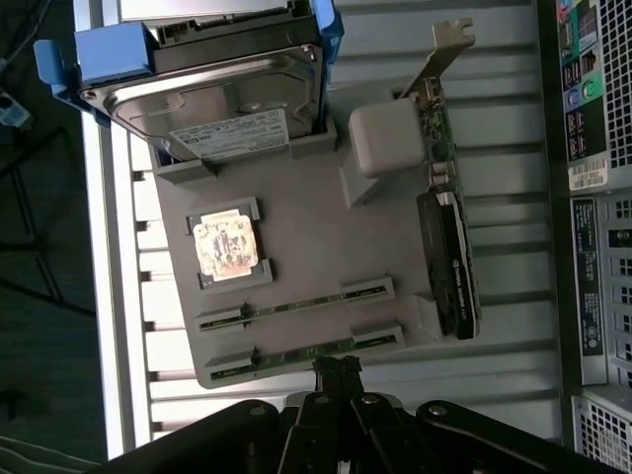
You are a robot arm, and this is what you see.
is there a dark expansion card here
(yes/no)
Yes
please estimate depth for point column 134, row 326
I'd estimate 306 mm.
Is a square processor chip visible? (yes/no)
Yes
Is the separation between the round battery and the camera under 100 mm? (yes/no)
I can't see the round battery here.
